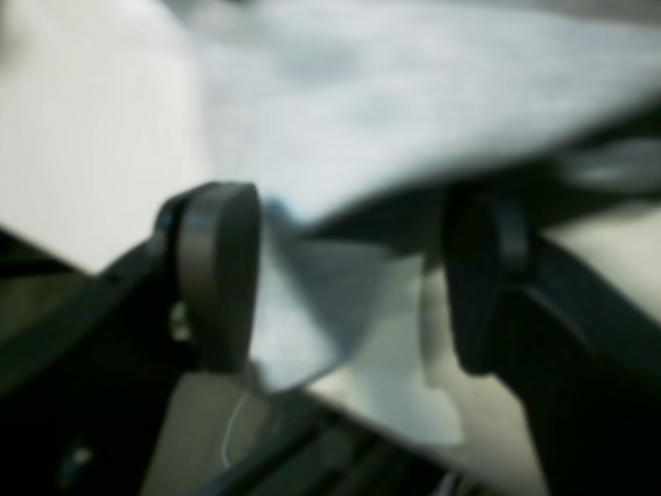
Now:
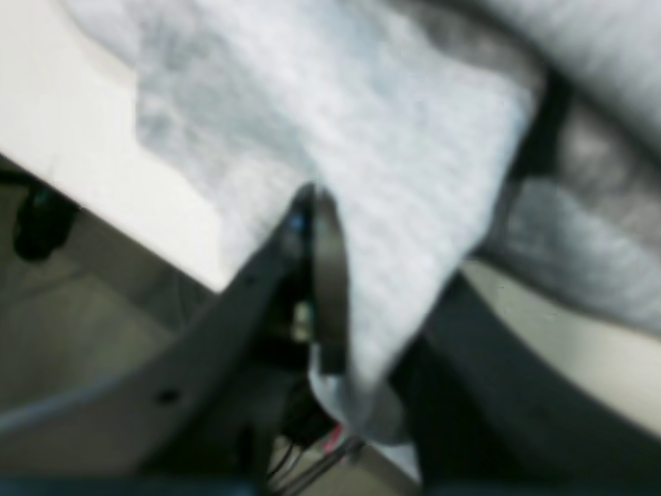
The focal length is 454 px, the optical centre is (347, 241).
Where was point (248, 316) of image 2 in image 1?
on the gripper
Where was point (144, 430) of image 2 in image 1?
on the gripper
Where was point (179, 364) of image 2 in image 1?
on the gripper
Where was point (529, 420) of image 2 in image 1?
on the gripper
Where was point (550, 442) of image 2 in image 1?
on the gripper
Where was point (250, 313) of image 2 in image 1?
on the gripper
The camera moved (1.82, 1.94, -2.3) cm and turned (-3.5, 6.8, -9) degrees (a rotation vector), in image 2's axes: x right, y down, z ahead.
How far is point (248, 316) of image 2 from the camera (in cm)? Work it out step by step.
Match in image 1: it moves with the camera, so can't triangulate
Depth ~ 7.4 cm
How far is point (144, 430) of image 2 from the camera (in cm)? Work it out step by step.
Match in image 1: it moves with the camera, so can't triangulate
Depth ~ 5.1 cm
